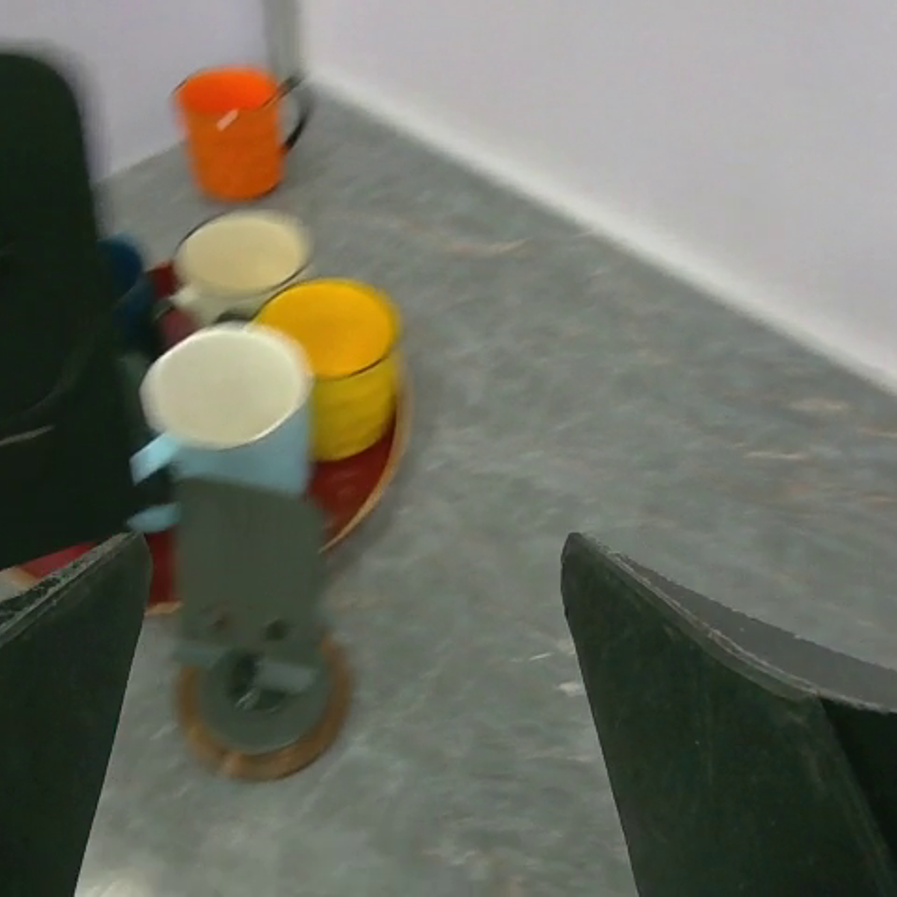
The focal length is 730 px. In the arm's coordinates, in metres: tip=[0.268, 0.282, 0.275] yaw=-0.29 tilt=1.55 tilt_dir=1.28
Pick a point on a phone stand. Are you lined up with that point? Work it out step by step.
Phone stand: pixel (251, 595)
Spot straight below the gripper: (350, 835)
Gap right in the image ≈ -0.044 m
Gap up in the image ≈ 0.077 m
Image right, in the arm's axes = (cos(yaw), sin(yaw)) = (cos(-0.29), sin(-0.29)) = (0.958, -0.286)
Image up, in the arm's axes = (-sin(yaw), cos(yaw)) = (0.286, 0.958)
Move = gap right × image right + gap up × image up = -0.044 × (0.958, -0.286) + 0.077 × (0.286, 0.958) = (-0.020, 0.086) m
Goal = tip + move = (0.268, 0.282) + (-0.020, 0.086) = (0.248, 0.368) m
Length of the move = √((-0.020)² + 0.086²) = 0.088 m
Lined up (within 0.02 m)? 0.088 ≥ 0.02, so no
